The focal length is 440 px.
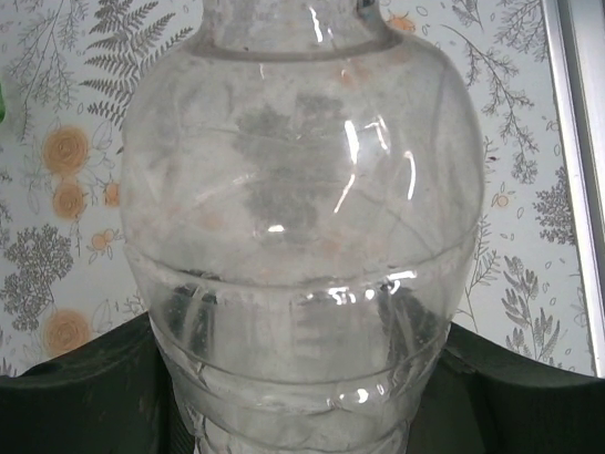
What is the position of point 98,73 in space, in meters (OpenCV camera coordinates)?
(-0.165, -0.124, 0.346)

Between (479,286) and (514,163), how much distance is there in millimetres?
90

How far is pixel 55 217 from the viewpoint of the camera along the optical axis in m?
0.339

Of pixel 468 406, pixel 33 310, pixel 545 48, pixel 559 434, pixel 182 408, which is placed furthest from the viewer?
pixel 33 310

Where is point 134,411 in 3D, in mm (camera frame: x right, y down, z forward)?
(-30, 33, 76)

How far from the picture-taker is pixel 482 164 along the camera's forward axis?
1.013 ft

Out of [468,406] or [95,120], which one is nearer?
[468,406]

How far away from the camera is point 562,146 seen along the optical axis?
0.306m

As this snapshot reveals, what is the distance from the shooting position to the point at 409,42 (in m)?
0.318

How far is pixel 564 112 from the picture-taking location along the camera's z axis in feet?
1.009

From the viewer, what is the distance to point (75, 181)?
34.0cm

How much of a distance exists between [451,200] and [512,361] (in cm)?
23.7

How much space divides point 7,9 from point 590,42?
1.500ft

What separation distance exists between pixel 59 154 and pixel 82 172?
2.6 centimetres

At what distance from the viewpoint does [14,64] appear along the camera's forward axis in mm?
355

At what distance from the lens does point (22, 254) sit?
1.114 ft

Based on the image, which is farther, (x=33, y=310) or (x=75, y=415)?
(x=33, y=310)

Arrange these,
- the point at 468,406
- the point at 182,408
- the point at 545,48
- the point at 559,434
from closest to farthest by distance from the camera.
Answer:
1. the point at 559,434
2. the point at 468,406
3. the point at 182,408
4. the point at 545,48

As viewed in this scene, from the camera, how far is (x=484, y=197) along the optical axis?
0.306m

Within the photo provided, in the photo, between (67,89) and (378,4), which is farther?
(67,89)

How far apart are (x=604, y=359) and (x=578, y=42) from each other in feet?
0.723

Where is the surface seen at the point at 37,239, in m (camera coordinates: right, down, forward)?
(-0.212, 0.010, 0.339)

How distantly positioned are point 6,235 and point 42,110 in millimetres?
106
